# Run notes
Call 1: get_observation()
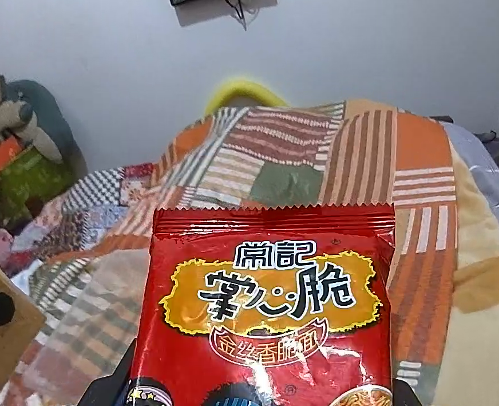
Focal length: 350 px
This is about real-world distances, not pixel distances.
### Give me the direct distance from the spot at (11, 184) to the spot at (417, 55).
1.87 m

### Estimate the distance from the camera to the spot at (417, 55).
1.32 m

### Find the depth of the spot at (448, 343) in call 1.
0.22 m

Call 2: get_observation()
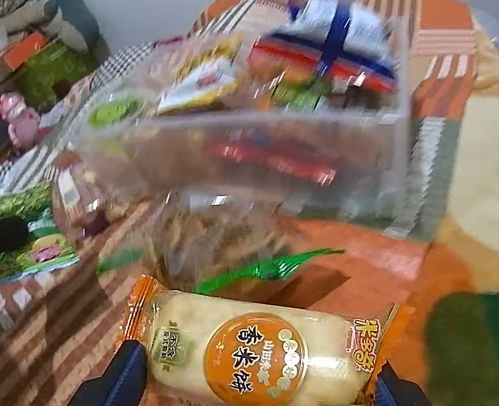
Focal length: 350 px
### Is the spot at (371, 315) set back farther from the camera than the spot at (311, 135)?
no

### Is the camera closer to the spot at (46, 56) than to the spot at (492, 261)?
no

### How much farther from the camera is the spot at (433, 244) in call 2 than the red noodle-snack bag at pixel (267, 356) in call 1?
0.09 m

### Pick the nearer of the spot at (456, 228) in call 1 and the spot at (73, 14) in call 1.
the spot at (456, 228) in call 1

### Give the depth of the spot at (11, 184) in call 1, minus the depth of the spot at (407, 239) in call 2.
1.16 m

